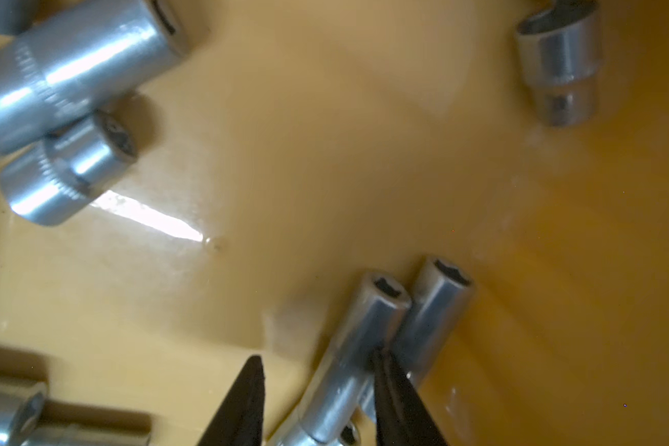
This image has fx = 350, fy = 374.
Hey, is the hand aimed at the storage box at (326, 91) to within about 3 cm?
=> No.
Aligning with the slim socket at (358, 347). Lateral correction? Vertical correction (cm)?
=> Right: 0.8 cm; up: 0.9 cm.
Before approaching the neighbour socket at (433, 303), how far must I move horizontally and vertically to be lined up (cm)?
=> Right: 2.8 cm; up: 2.0 cm.
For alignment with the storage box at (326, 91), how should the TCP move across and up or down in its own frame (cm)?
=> Left: 0.1 cm; up: 6.9 cm.
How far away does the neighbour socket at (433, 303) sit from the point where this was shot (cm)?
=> Approx. 9.2 cm.
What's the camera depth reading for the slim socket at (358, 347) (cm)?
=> Approx. 9.3 cm.
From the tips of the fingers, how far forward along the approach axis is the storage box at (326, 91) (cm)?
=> Approx. 2.2 cm.
